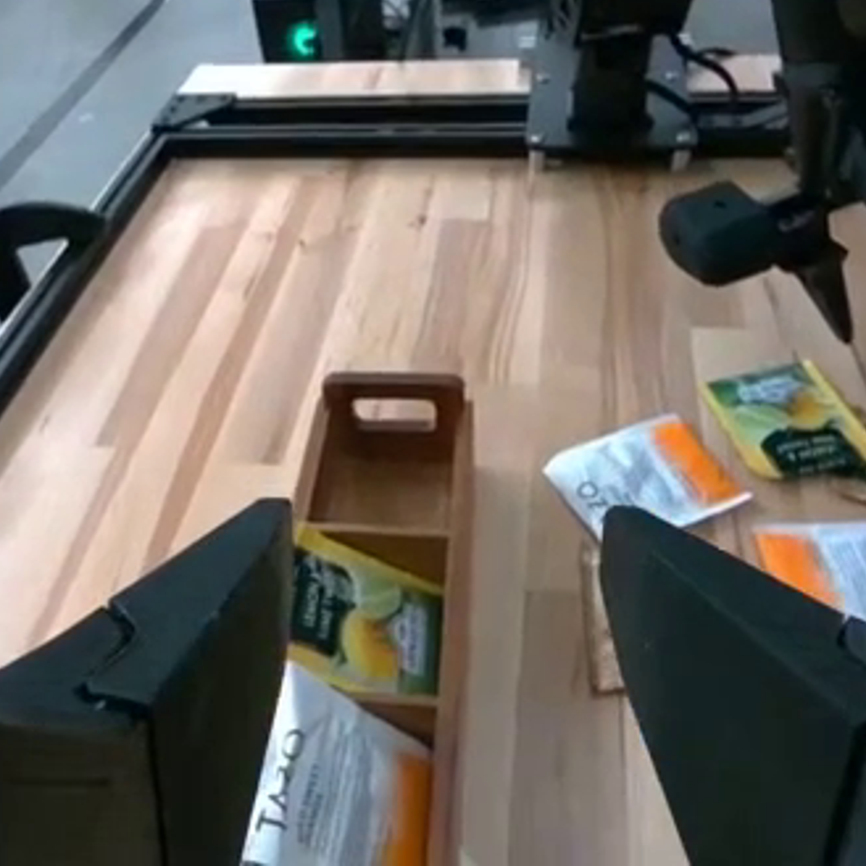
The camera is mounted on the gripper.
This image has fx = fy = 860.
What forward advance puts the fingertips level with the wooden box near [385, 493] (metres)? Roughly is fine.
0.30
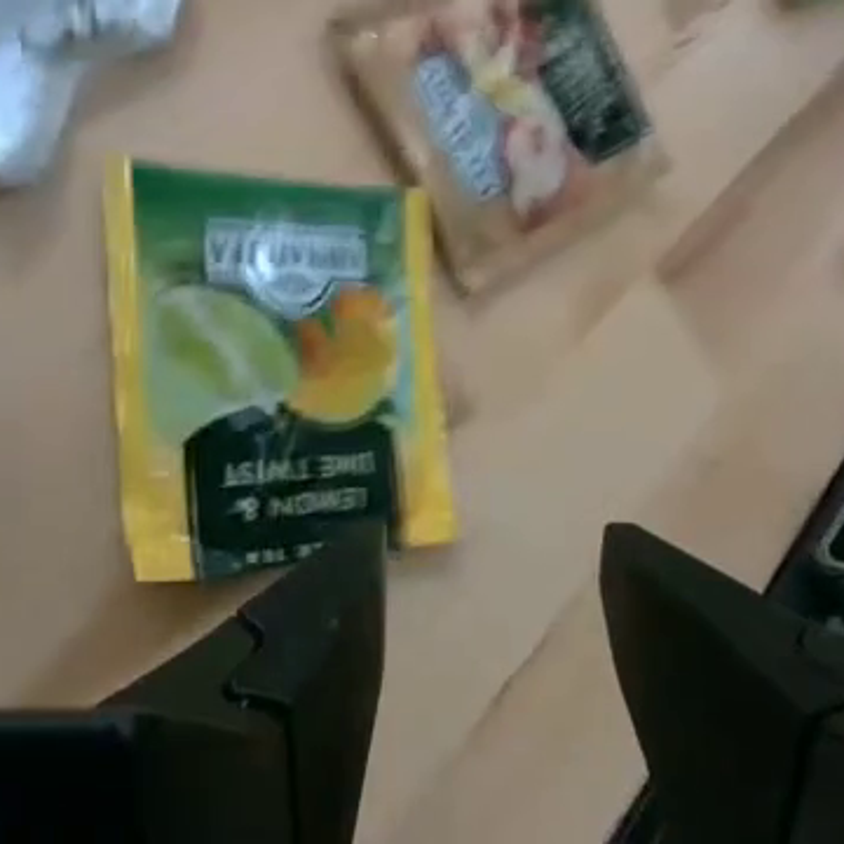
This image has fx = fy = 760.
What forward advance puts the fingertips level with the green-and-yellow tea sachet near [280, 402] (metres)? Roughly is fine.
0.04
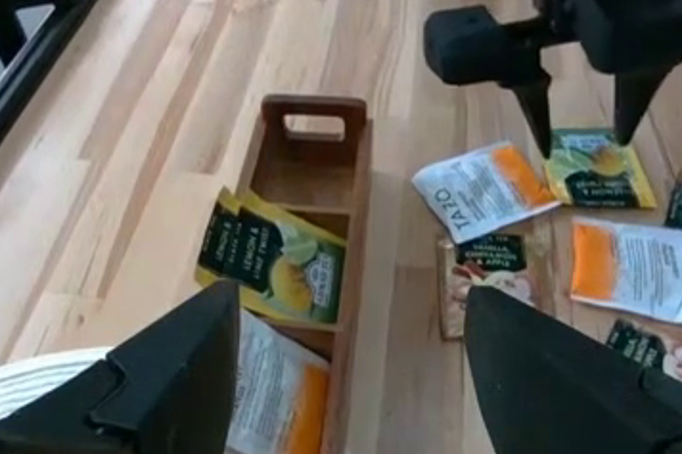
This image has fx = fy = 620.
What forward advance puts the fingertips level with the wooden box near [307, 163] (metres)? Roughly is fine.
0.33
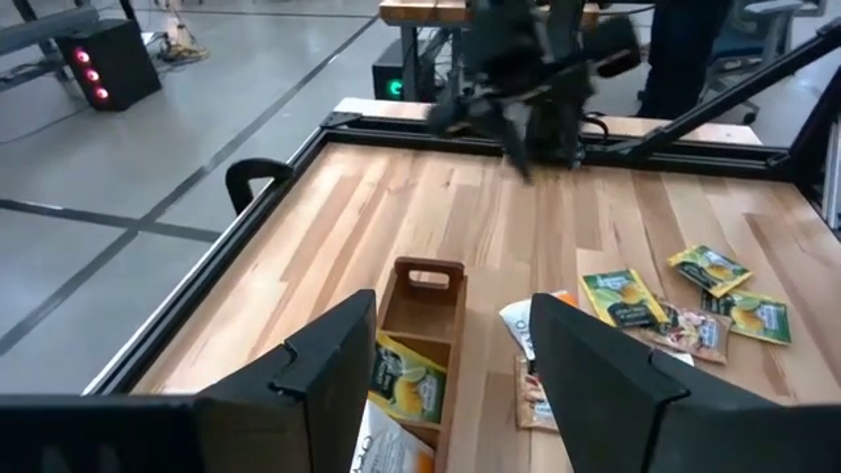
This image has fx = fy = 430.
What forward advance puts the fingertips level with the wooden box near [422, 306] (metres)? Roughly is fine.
0.30
